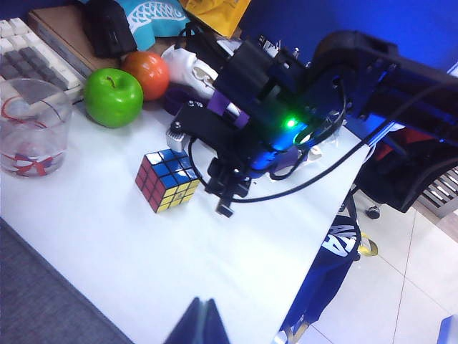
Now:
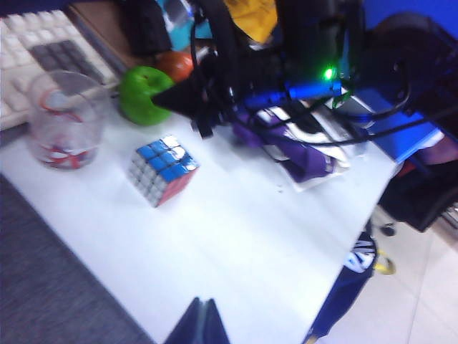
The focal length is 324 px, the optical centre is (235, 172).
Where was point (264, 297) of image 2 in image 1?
[240, 287]
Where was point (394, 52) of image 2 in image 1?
moved
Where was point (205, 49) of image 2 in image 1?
[172, 47]
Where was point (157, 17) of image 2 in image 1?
[119, 18]
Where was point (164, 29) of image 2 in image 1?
[128, 29]
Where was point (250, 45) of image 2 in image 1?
[218, 41]
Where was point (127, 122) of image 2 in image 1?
[93, 125]
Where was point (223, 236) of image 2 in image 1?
[198, 231]
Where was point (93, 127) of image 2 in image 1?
[58, 133]
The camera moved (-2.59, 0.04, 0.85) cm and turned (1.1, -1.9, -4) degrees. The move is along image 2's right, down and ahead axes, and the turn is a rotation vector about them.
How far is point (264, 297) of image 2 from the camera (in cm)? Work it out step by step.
In image 1: (240, 287)
Lens distortion: small
With the camera's turn undone = (240, 287) rotated by (-1.1, 1.9, 4) degrees = (243, 295)
Shift in x = 243 - 264 = -21 px
Pixels from centre = 243 - 235 = 8 px
Depth = (focal length * move right - pixels from centre * move ahead) / shift = (324 * (-2.59) - 8 * 0.85) / (-21) = (-839.16 - 6.8) / (-21) = -845.96 / (-21) = 40.3 cm
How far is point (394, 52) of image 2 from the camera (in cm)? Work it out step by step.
In image 1: it moved, so can't triangulate
Estimated depth: about 24.9 cm
